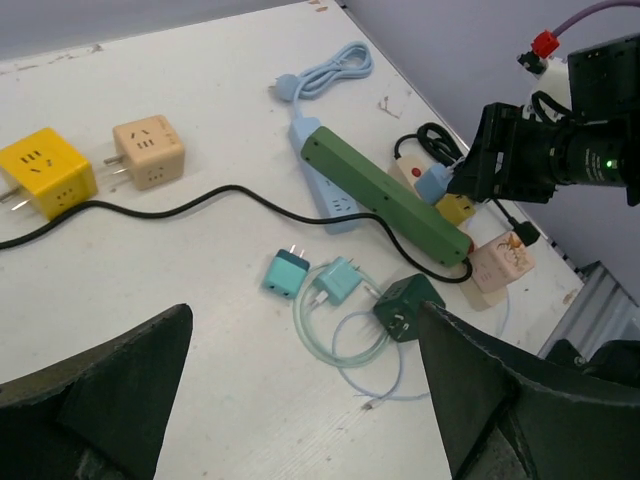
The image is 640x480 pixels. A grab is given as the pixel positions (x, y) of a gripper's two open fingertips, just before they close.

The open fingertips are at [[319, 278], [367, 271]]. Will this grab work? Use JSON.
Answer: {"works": false, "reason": "finger_hits_object"}

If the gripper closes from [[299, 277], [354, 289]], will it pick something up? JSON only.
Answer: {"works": false, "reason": "blocked"}

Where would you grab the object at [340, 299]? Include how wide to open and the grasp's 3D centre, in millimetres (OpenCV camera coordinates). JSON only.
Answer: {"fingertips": [[311, 268], [349, 306]], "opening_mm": 64, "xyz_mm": [5, 54, 475]}

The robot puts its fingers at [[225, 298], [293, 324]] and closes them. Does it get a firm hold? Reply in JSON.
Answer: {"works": false, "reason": "misses"}

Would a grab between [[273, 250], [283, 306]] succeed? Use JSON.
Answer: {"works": true}

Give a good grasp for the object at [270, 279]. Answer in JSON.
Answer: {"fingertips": [[260, 265], [307, 288]]}

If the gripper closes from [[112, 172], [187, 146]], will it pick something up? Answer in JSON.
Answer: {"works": true}

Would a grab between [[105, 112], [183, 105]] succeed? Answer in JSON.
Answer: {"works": false, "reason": "misses"}

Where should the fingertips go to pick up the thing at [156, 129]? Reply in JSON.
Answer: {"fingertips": [[110, 141], [189, 169]]}

